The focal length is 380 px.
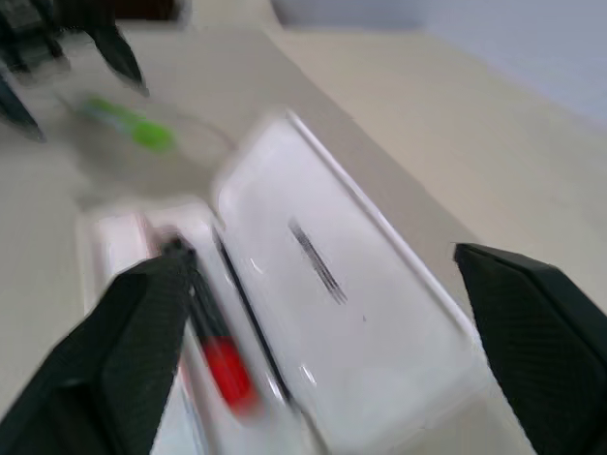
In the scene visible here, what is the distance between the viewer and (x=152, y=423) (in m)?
0.07

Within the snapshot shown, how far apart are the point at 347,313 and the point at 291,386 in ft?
0.17

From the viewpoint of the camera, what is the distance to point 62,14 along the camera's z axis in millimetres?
234

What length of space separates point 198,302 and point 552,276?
18.5 cm

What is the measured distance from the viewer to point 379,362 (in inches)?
6.79

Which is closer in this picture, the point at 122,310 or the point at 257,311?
the point at 122,310

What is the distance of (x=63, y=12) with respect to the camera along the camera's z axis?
9.20 inches

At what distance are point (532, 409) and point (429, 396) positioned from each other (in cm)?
8.9

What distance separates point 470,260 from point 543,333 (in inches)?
1.18

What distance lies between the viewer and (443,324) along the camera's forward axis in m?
0.15

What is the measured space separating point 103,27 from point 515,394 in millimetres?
290

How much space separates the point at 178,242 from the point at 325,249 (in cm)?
11.4

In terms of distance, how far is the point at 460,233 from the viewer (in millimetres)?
322

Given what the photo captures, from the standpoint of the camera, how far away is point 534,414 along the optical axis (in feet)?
0.23

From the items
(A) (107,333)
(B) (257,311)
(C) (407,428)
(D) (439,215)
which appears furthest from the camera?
(D) (439,215)

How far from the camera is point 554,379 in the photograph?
65 millimetres

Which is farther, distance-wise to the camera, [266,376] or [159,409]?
[266,376]

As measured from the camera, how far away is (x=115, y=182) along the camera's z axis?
0.30m

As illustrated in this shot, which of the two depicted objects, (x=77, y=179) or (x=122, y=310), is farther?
(x=77, y=179)

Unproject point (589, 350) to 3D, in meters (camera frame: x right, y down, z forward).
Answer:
(0.044, 0.019, 0.059)

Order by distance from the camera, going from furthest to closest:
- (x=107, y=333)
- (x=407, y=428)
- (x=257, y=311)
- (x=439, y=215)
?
(x=439, y=215) → (x=257, y=311) → (x=407, y=428) → (x=107, y=333)

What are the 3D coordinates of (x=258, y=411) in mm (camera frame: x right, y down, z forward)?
(-23, 94, 193)

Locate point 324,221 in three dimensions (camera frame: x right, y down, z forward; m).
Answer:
(0.012, -0.004, 0.217)
